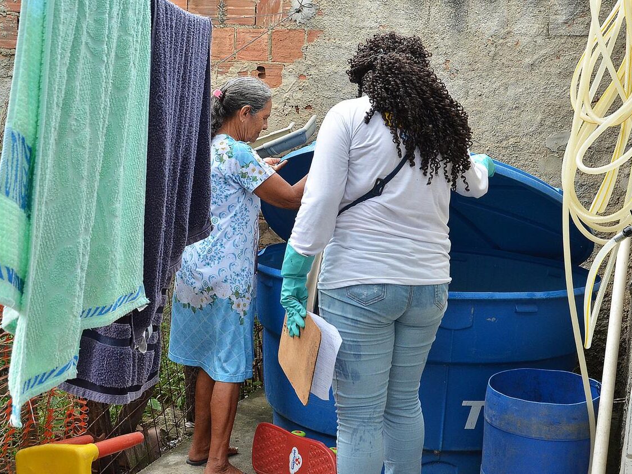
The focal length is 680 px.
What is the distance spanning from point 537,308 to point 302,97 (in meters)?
2.04

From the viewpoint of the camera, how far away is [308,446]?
9.91ft

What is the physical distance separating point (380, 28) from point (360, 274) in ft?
7.31

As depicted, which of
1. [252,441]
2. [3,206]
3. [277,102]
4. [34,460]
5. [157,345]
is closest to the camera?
[3,206]

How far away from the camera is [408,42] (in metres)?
2.43

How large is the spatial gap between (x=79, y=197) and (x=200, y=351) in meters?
2.08

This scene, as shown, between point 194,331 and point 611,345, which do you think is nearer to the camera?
point 611,345

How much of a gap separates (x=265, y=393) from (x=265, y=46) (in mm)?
2101

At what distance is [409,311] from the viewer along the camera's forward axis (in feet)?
7.87

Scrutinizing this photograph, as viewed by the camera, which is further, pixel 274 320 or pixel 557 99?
pixel 557 99

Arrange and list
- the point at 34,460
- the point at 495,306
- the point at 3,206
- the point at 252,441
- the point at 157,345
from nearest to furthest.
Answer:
the point at 3,206 → the point at 157,345 → the point at 34,460 → the point at 495,306 → the point at 252,441

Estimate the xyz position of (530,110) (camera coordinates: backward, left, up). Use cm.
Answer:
(-392, -123, 72)

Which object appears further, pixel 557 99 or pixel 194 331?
pixel 557 99

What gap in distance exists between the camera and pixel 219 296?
3.11 m

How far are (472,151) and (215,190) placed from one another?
5.59ft

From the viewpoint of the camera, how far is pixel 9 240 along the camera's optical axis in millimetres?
1096

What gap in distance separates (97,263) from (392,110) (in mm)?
1225

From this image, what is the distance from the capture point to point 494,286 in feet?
12.9

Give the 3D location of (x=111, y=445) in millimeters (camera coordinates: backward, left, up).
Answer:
(-2410, 720, -734)

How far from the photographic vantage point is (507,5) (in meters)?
3.90

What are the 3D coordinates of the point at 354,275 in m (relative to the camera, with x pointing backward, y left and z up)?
(-2.34, -0.13, -0.13)

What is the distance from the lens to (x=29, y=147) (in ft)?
3.73

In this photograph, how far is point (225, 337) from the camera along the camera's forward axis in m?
3.16
